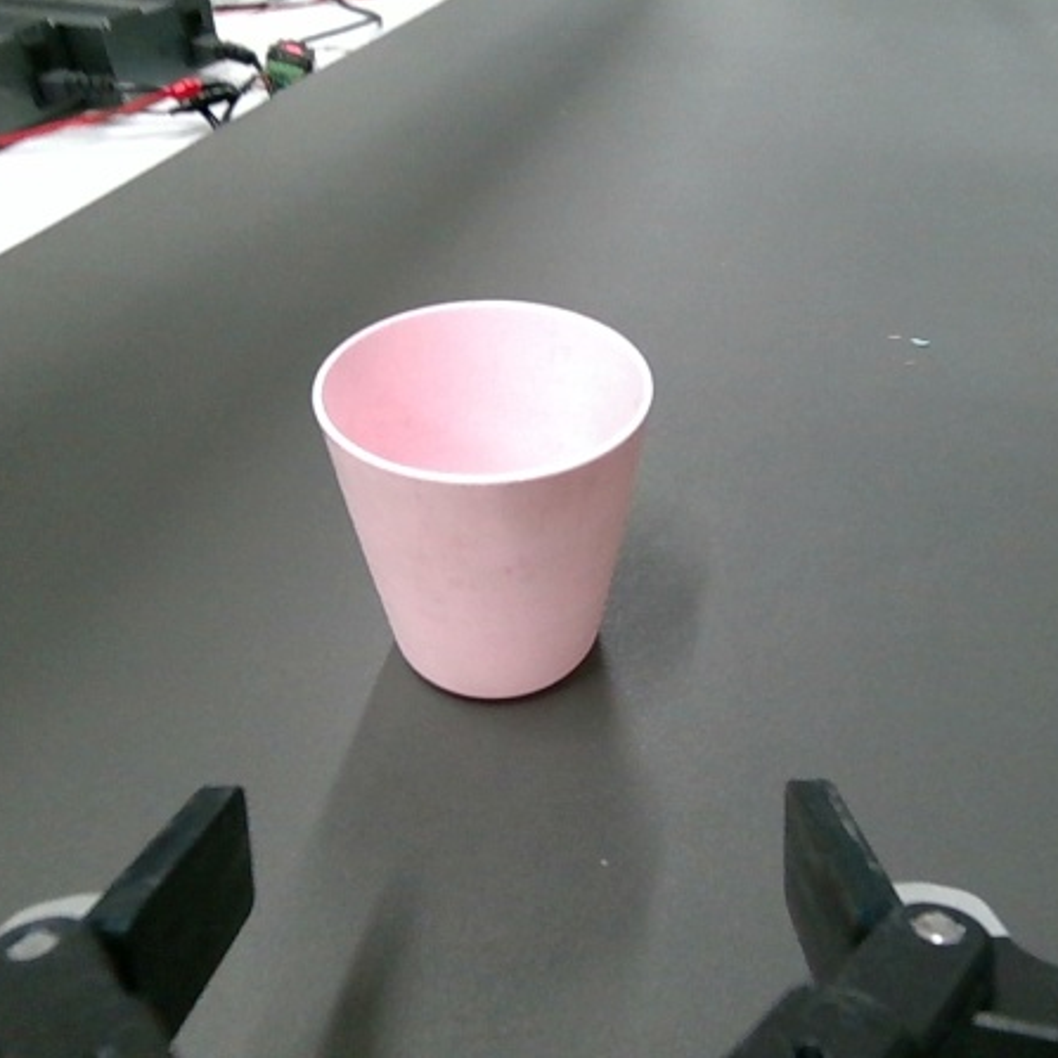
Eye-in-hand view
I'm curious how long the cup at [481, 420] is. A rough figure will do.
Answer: 4 inches.
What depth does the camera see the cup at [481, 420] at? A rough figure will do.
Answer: 10 inches.
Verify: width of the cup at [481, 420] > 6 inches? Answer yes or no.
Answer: No.
